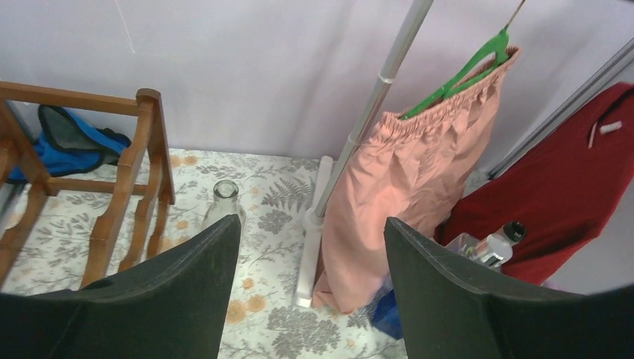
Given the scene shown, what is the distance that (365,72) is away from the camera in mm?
637

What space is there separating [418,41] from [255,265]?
524 millimetres

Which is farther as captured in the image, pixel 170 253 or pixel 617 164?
pixel 617 164

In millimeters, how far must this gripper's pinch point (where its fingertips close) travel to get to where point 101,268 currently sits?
277

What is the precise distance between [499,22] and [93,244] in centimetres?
72.3

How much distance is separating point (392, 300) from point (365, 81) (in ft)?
1.395

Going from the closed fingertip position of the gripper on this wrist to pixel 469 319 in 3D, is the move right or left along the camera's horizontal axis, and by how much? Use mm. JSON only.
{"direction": "right", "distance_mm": 35}

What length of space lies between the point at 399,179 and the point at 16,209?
2.097ft

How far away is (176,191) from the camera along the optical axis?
0.660 metres

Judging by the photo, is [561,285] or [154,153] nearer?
[154,153]

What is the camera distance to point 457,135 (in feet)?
1.592

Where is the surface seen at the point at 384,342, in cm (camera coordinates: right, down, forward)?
(12.1, 29.3, 58.6)

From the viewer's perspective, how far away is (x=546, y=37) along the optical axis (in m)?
0.638

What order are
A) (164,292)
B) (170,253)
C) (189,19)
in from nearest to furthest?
(164,292) → (170,253) → (189,19)

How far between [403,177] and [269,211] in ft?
1.188

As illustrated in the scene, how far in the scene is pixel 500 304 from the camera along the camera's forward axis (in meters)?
0.057

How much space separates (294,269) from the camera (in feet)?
2.054

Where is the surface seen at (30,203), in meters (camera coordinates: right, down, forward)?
(-0.493, 0.035, 0.543)

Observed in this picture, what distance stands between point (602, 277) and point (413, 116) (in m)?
0.685

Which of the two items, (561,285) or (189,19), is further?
(561,285)

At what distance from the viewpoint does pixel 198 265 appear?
3.82 inches

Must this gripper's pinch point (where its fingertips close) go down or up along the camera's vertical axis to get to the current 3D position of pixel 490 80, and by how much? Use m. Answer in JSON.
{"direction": "up", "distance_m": 0.169}

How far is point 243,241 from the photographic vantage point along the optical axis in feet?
2.081

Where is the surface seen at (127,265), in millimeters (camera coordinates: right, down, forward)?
(-246, 106, 410)

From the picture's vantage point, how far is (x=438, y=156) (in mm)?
508

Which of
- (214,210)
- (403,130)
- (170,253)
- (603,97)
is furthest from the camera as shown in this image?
(603,97)

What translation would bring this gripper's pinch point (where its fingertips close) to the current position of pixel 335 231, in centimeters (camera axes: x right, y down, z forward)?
(2.4, 4.5, 27.5)
